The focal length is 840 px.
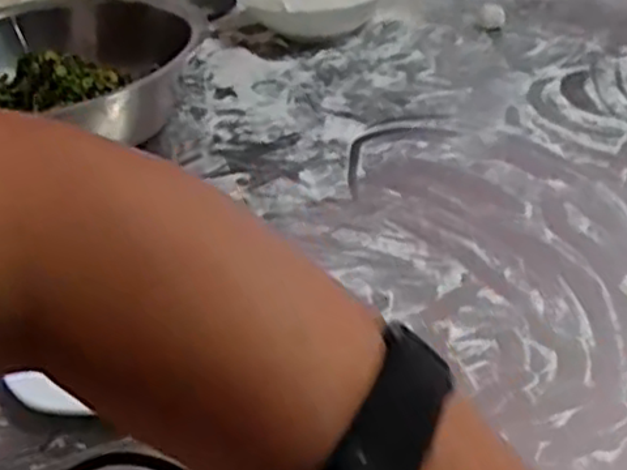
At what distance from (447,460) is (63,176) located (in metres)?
0.132

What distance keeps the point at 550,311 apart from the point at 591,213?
11.3cm

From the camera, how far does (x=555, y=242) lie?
573mm

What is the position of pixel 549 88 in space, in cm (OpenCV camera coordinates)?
(21.0, -13.1, 74.6)

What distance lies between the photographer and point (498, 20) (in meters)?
0.868

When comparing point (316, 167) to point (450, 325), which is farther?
point (316, 167)

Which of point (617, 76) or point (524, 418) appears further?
point (617, 76)

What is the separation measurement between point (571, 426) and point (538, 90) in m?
0.387

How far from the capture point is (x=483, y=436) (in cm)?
24.3

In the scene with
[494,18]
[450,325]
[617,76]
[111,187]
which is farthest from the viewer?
[494,18]

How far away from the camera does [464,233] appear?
0.591 meters

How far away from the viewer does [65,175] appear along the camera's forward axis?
0.219 m

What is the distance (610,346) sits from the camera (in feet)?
1.592

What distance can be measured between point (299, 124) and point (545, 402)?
368 millimetres

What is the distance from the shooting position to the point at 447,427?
241 mm

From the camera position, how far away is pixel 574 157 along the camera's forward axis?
657mm

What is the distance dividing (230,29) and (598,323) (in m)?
0.591

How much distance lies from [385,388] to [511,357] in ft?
0.865

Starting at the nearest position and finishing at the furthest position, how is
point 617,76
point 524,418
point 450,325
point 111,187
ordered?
point 111,187, point 524,418, point 450,325, point 617,76

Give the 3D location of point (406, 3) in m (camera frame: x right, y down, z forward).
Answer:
(0.107, -0.264, 0.958)

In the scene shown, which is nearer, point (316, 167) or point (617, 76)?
point (316, 167)

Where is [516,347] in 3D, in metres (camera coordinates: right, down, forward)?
(0.120, 0.067, 0.491)

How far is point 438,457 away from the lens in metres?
0.236
